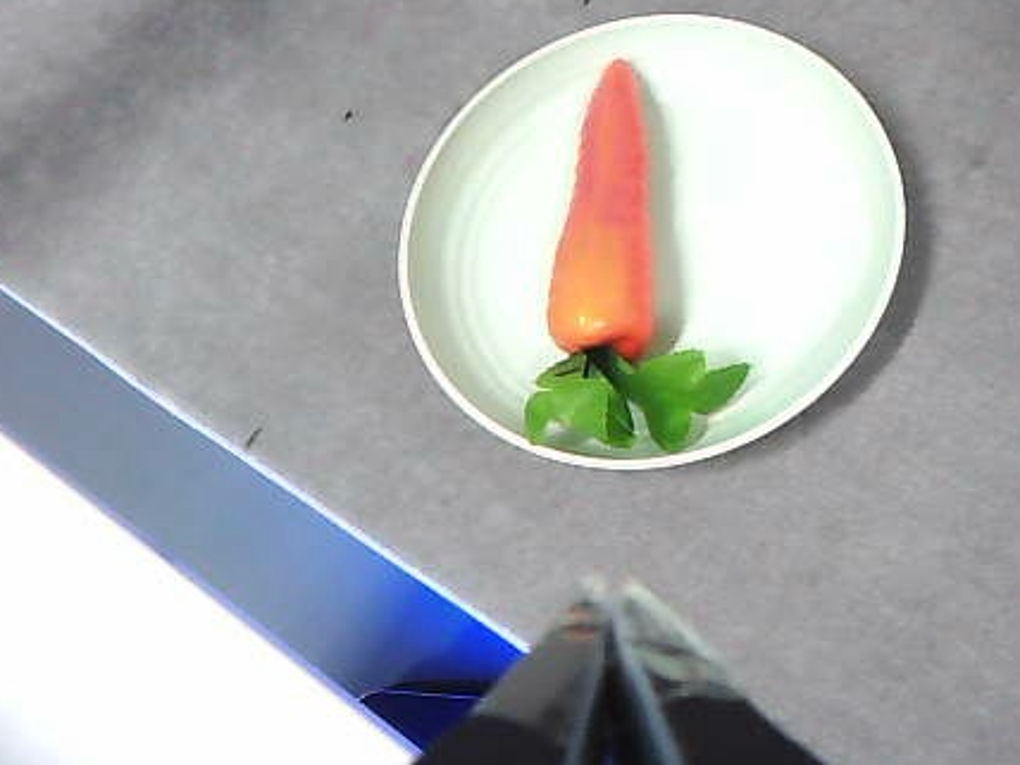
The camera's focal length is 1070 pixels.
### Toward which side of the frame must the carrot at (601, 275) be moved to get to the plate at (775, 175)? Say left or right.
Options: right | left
right

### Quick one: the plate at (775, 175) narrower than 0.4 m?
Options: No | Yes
Yes

